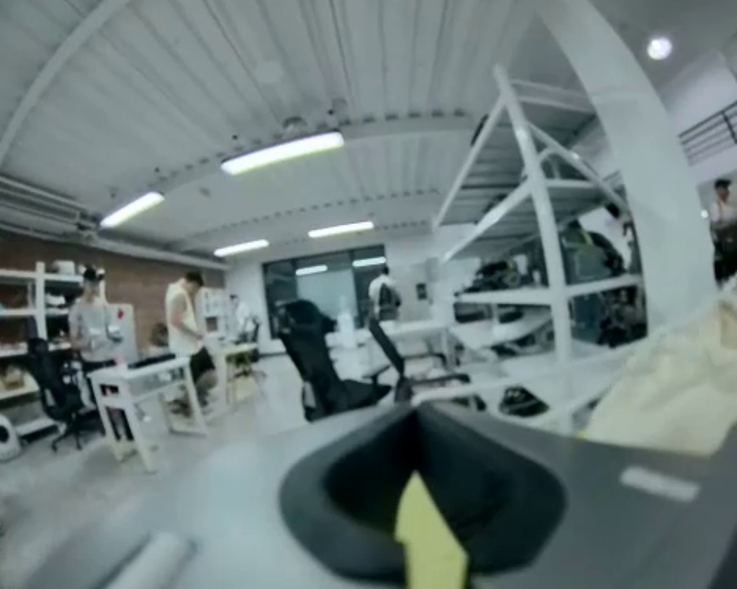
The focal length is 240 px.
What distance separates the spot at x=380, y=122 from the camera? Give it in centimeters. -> About 208.5 cm from the camera.
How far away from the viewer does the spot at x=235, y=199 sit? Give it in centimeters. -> 340.8 cm.
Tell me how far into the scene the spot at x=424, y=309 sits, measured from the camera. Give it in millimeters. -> Depth: 5253 mm.
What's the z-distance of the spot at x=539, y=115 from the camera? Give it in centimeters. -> Depth: 77.0 cm.
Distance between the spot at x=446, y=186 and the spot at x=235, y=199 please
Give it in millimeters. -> 3486 mm
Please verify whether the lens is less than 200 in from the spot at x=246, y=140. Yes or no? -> yes
